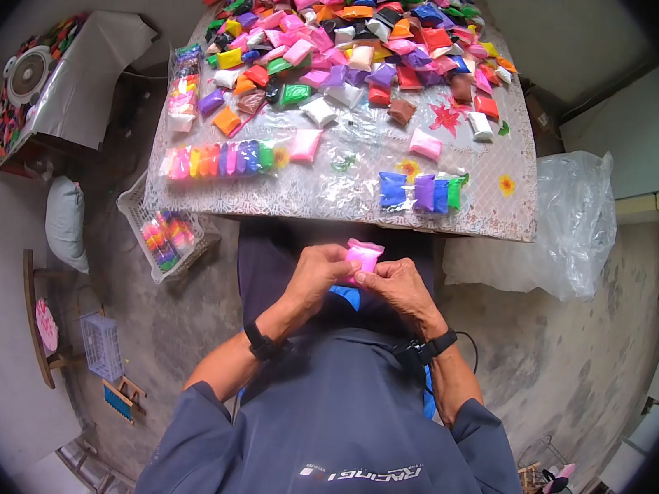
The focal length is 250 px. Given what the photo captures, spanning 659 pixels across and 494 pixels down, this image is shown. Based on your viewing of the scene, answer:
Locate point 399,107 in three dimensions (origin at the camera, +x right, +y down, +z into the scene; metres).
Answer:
(0.137, -0.270, 0.425)

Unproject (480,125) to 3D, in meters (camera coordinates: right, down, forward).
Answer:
(0.314, -0.251, 0.414)

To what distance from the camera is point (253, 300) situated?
1.570ft

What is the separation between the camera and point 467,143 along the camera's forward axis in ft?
1.439

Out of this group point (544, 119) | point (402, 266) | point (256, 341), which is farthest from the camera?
point (544, 119)

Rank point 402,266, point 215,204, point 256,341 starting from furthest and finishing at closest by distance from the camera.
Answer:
point 215,204 → point 402,266 → point 256,341

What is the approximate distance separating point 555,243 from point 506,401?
1.231 m

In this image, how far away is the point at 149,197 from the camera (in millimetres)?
475

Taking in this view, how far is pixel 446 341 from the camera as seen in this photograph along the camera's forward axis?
327 millimetres

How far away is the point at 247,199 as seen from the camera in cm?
46.4

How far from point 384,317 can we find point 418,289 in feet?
0.593

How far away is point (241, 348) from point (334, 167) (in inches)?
13.59

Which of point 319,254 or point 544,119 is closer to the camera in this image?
point 319,254

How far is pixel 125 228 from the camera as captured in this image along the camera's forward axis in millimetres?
1090

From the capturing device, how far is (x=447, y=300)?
41.15 inches

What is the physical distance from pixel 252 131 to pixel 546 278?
2.766 ft

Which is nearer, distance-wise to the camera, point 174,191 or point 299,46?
point 299,46

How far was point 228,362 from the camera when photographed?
0.314m

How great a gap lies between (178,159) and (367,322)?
1.662ft

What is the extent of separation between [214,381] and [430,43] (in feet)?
2.398

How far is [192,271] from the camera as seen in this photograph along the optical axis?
1.086 meters

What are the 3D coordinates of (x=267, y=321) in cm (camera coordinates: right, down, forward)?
(-8.4, 10.1, 32.9)

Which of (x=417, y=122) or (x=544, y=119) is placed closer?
(x=417, y=122)
